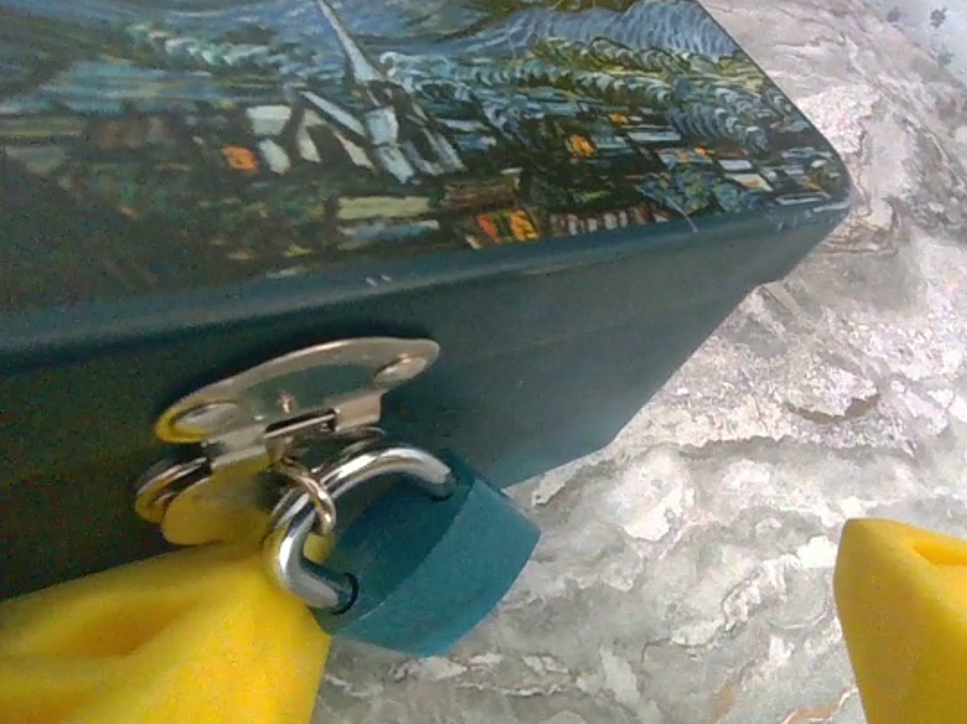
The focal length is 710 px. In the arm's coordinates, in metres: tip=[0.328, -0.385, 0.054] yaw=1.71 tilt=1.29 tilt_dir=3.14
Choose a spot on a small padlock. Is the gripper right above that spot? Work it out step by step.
Small padlock: pixel (434, 552)
Where the gripper would land: (495, 644)
Error right in the image ~ -0.021 m
Error up in the image ~ -0.005 m (measured parallel to the ground, though from here the point appears above the landing spot)
Image right, in the arm's axes = (cos(yaw), sin(yaw)) = (cos(1.71), sin(1.71)) = (-0.139, 0.990)
Image up, in the arm's axes = (-sin(yaw), cos(yaw)) = (-0.990, -0.139)
Move = error right * image right + error up * image up = -0.021 * (-0.139, 0.990) + (-0.005) * (-0.990, -0.139) = (0.008, -0.020) m
New position = tip + move = (0.328, -0.385) + (0.008, -0.020) = (0.336, -0.405) m
Distance to move = sqrt(0.008**2 + (-0.020)**2) = 0.022 m
Lined up (within 0.02 m)? 0.022 >= 0.02, so no
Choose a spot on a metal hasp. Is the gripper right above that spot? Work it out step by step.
Metal hasp: pixel (238, 432)
Where the gripper would land: (495, 644)
Error right in the image ~ -0.045 m
Error up in the image ~ -0.006 m (measured parallel to the ground, though from here the point appears above the landing spot)
Image right, in the arm's axes = (cos(yaw), sin(yaw)) = (cos(1.71), sin(1.71)) = (-0.139, 0.990)
Image up, in the arm's axes = (-sin(yaw), cos(yaw)) = (-0.990, -0.139)
Move = error right * image right + error up * image up = -0.045 * (-0.139, 0.990) + (-0.006) * (-0.990, -0.139) = (0.012, -0.044) m
New position = tip + move = (0.328, -0.385) + (0.012, -0.044) = (0.340, -0.429) m
Distance to move = sqrt(0.012**2 + (-0.044)**2) = 0.046 m
Lined up (within 0.02 m)? 0.046 >= 0.02, so no
